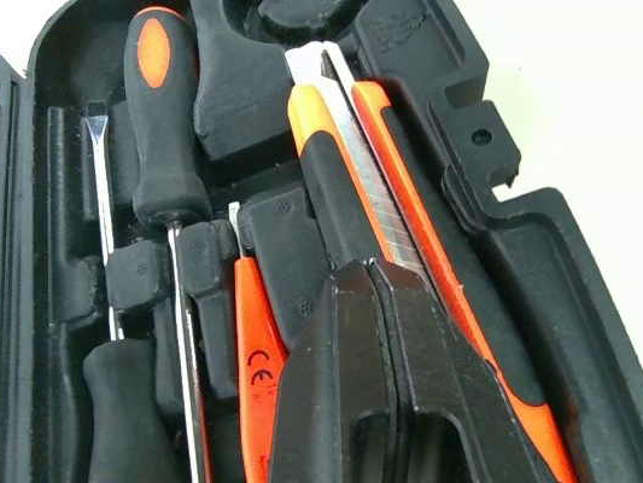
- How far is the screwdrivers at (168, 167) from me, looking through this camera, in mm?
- The screwdrivers at (168, 167) sits about 143 millimetres away.
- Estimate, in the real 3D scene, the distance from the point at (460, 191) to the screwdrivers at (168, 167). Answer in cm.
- Looks like 8.5 centimetres.
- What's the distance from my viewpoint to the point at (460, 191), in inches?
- 4.6 inches from the camera.
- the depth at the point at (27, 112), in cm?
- 16.8 centimetres, roughly.
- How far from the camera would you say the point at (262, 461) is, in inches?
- Looks like 4.2 inches.
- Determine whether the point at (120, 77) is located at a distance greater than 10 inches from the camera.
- No.
